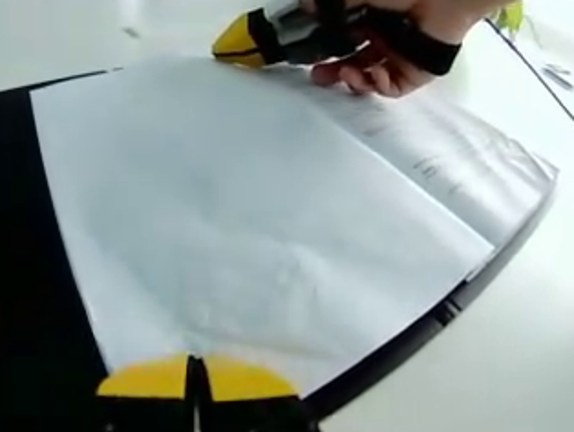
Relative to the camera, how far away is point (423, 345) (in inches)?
5.93

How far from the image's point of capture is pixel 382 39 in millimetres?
275

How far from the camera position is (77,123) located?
8.88 inches

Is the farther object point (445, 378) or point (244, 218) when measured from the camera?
point (244, 218)

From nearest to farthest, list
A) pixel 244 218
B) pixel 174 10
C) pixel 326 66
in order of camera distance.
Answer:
pixel 244 218, pixel 326 66, pixel 174 10

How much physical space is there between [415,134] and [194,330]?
0.219 meters

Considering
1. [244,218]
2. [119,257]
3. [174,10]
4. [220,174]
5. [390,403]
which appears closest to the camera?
[390,403]

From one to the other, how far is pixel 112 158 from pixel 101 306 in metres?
0.103

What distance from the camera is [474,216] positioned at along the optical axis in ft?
0.686

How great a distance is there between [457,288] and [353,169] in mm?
91

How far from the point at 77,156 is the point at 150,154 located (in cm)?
4.4

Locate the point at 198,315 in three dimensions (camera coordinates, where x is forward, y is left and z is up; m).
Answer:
(0.138, 0.032, -0.037)

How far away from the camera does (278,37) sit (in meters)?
0.297

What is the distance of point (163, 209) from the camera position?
0.581ft

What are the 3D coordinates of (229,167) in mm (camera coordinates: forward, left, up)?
(211, 32, 27)

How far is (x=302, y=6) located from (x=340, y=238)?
19.4 centimetres

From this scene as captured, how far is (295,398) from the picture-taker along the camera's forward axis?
0.296 feet

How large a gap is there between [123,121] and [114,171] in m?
0.058

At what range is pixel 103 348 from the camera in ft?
0.388

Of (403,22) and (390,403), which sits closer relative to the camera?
(390,403)

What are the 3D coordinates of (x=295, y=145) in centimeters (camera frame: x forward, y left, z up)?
(23.4, -0.6, 4.3)

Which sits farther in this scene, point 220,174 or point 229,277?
point 220,174

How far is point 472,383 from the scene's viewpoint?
0.139 metres
